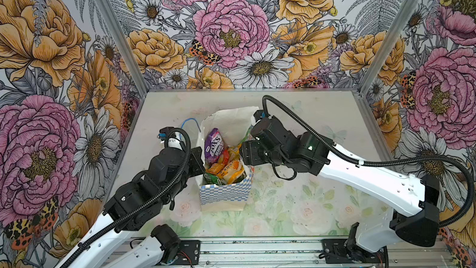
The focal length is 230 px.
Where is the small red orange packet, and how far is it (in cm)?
(226, 156), 83.2 cm
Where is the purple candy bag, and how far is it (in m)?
(214, 146), 0.881 m
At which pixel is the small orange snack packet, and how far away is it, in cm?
(215, 169), 80.5 cm
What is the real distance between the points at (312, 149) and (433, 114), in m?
0.647
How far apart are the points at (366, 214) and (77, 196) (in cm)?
101.4
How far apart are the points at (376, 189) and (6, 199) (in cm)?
82.2
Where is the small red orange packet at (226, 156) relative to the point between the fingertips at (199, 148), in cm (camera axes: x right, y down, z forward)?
6.7, 5.4, 14.5
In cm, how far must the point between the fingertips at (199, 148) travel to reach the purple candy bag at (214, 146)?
19.6
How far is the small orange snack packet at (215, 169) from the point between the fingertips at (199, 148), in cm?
15.3
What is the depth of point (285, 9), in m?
0.942
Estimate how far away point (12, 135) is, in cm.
55.2
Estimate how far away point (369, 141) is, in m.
1.047
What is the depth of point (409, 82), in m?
0.938
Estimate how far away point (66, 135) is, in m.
0.719
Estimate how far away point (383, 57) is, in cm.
109.1
